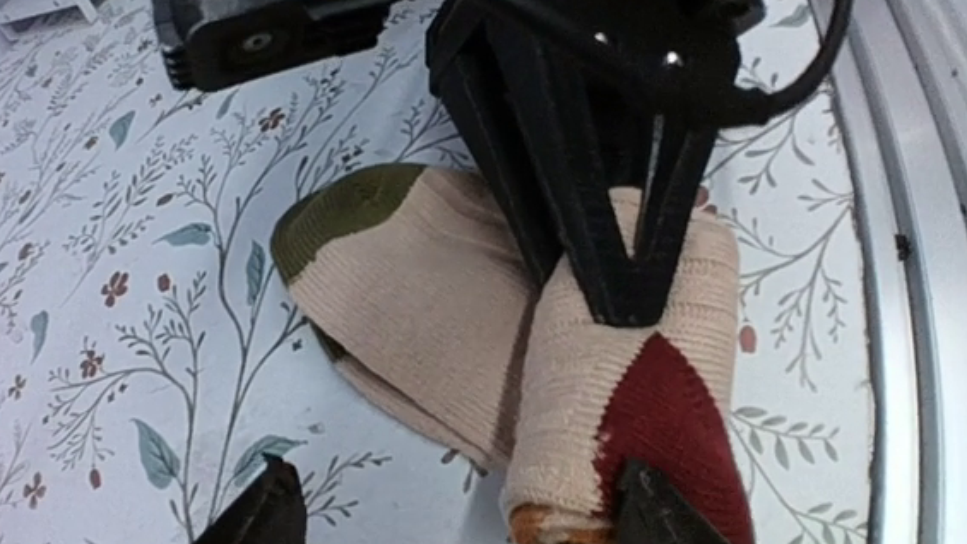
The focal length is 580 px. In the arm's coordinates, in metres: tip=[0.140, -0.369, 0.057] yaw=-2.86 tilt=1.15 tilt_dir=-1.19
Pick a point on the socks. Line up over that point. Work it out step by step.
Socks: at (432, 296)
Spot straight below the gripper: (505, 531)
Offset right in the picture ≈ -0.017 m
Offset up in the picture ≈ 0.066 m
Picture right, in the arm's axes = (cos(yaw), sin(yaw)) = (cos(-2.86), sin(-2.86)) = (-0.961, -0.278)
Picture up, in the arm's axes = (-sin(yaw), cos(yaw)) = (0.278, -0.961)
Move = offset right * picture right + offset up * picture up = -0.017 * (-0.961, -0.278) + 0.066 * (0.278, -0.961) = (0.035, -0.059) m
New position = tip + move = (0.140, -0.369) + (0.035, -0.059) = (0.175, -0.428) m
Distance to move = sqrt(0.035^2 + (-0.059)^2) = 0.069 m
Lined up before moving (within 0.02 m)? 0.069 >= 0.02, so no
